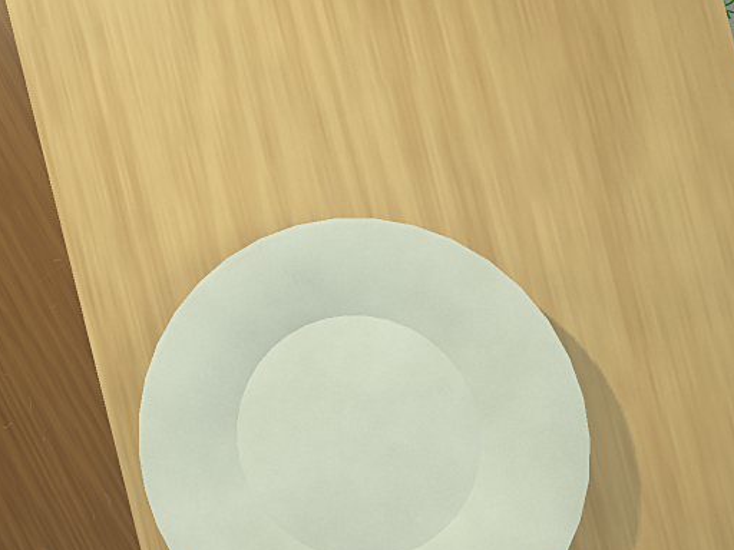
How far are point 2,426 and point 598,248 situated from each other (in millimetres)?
279

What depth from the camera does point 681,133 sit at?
244mm

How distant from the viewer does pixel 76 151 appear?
27.5 cm

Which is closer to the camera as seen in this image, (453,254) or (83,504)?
(453,254)

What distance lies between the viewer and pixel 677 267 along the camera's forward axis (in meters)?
0.24

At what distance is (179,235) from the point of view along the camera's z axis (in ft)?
0.88

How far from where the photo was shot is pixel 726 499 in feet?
0.79

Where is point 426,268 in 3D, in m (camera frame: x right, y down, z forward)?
(0.023, -0.002, 0.243)

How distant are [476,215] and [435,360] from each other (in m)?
0.06

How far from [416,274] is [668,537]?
5.71 inches

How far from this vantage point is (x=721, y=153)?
0.795 feet

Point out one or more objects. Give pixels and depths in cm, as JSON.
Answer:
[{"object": "plate", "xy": [363, 436], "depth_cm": 25.5}]

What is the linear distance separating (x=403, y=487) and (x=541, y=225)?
0.399 ft

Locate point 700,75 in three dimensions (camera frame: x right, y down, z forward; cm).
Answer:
(12.8, -7.7, 24.3)

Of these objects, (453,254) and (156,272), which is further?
(156,272)

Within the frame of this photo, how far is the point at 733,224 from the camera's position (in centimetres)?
24.2

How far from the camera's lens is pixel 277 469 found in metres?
0.26
